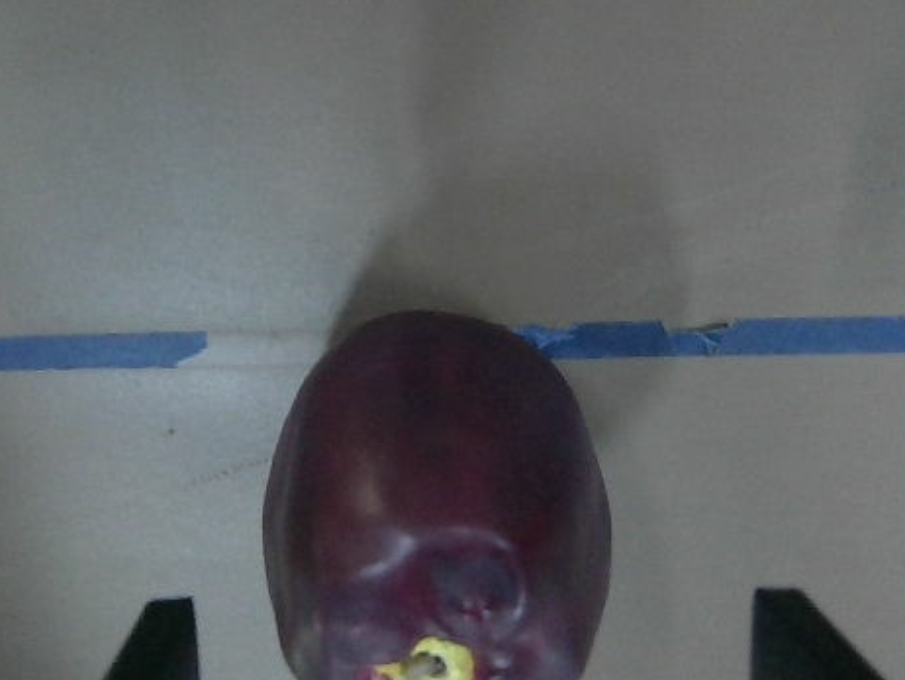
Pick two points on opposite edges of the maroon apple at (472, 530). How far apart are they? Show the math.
Physical size ~ 7.1 cm
Opposite edges: (263, 530), (610, 530)
Size in the image = 610 - 263 = 347 px
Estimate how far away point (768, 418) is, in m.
0.224
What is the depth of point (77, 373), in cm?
23.2
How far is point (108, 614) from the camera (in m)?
0.269
